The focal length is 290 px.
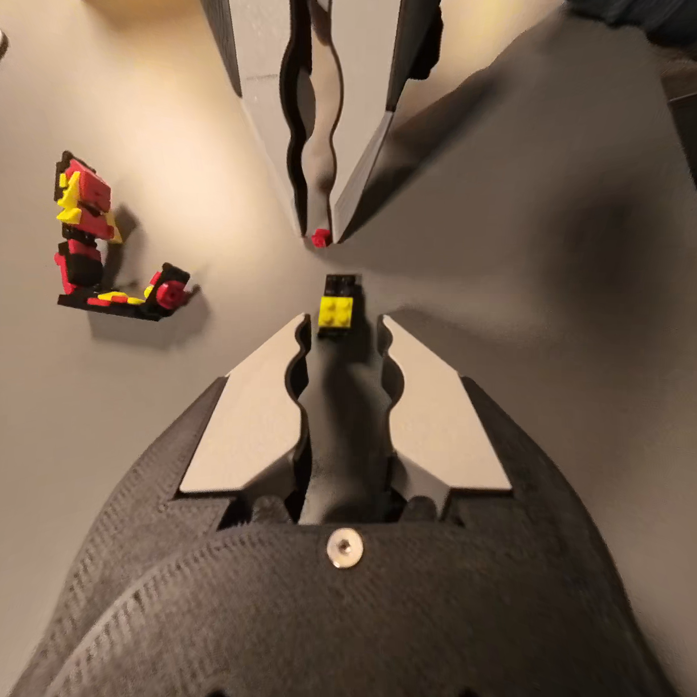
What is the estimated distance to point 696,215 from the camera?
15.1 cm

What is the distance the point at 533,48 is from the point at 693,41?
0.094 metres

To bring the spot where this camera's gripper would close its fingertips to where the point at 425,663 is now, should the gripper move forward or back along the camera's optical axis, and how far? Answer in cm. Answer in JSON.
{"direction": "back", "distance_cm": 11.3}

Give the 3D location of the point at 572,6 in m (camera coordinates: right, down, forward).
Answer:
(0.149, -0.228, 0.195)

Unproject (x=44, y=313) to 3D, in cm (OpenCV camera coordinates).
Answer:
(-18.5, -2.1, 17.8)

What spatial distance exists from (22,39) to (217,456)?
0.425 meters

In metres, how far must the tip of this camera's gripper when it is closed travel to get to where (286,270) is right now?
0.050

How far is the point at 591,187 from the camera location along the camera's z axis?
0.162m

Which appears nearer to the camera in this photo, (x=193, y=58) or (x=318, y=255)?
(x=318, y=255)

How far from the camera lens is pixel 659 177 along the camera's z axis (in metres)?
0.159

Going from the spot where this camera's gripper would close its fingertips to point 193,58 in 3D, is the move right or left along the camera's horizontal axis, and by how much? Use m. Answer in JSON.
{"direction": "left", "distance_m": 0.119}

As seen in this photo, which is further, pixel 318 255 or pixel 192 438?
pixel 318 255

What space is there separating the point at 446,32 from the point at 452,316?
209mm

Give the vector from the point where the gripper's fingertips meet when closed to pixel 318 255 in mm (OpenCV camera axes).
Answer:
(-17, -39, 17)

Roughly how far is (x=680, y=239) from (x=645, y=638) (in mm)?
179

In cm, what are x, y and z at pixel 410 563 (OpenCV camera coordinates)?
(1.0, 3.5, 4.8)

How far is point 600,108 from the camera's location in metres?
0.174

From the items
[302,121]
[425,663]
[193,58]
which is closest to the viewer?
[425,663]

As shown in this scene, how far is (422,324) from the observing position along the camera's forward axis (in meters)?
0.153

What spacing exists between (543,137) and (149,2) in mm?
338

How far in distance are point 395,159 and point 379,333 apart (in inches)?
4.75

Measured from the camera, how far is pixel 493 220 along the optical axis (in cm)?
16.3

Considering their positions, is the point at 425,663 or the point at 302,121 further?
the point at 302,121

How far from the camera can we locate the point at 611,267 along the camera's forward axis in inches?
5.88

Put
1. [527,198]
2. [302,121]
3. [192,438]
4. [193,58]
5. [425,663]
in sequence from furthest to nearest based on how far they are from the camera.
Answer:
[193,58]
[527,198]
[302,121]
[192,438]
[425,663]

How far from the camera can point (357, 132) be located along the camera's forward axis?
12.7cm

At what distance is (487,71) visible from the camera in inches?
7.49
